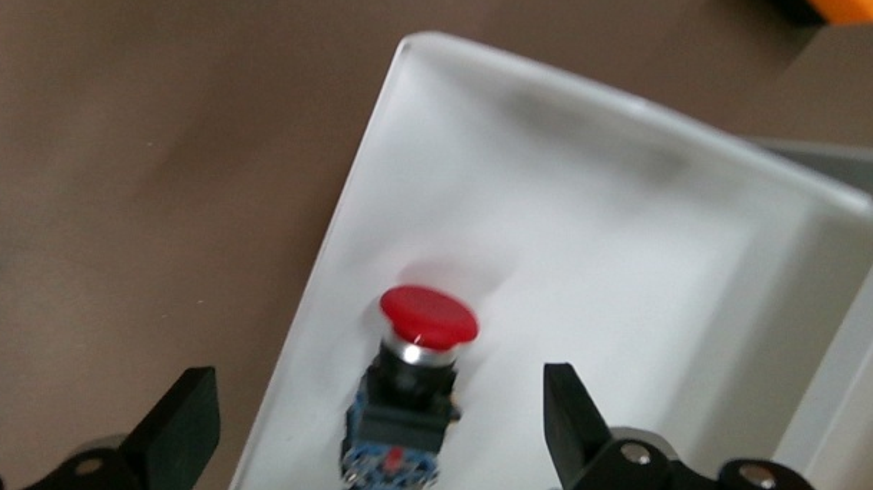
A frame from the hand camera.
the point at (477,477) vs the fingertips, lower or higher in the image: lower
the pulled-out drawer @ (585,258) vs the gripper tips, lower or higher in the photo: higher
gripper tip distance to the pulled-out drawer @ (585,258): 11.3 centimetres
